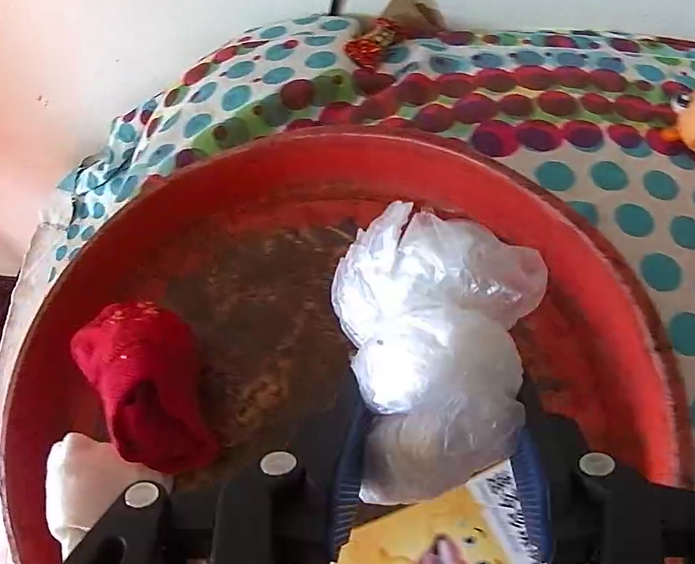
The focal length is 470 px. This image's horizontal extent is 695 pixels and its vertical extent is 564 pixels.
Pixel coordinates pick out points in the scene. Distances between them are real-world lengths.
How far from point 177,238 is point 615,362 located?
0.25 m

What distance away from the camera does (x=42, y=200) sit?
28.05 inches

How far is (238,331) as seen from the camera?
0.24m

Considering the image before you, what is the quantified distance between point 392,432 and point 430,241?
4.3 cm

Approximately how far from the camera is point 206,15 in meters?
0.38

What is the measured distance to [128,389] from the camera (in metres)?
0.16

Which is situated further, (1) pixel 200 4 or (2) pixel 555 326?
(1) pixel 200 4

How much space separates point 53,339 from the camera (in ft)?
0.75

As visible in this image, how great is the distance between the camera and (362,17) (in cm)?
36.1

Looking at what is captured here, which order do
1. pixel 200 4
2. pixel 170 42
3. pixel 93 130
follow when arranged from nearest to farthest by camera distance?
pixel 200 4 < pixel 170 42 < pixel 93 130

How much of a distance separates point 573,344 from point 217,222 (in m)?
0.21

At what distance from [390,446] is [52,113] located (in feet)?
2.17

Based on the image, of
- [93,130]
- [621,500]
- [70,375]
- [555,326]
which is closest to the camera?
[621,500]

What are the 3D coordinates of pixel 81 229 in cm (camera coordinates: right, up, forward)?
(-35.9, 6.2, 54.3)

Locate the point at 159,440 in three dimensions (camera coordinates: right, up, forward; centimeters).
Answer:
(-8.0, -6.5, 17.4)

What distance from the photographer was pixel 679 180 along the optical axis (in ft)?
0.74

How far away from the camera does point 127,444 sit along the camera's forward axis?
0.545ft

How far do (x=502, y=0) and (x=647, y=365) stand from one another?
0.32 m

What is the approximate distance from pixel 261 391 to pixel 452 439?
139 millimetres

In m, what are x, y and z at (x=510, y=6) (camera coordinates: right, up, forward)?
(0.129, 0.234, 0.324)

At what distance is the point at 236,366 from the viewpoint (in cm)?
22.6

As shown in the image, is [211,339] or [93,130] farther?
[93,130]

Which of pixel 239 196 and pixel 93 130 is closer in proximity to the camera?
pixel 239 196
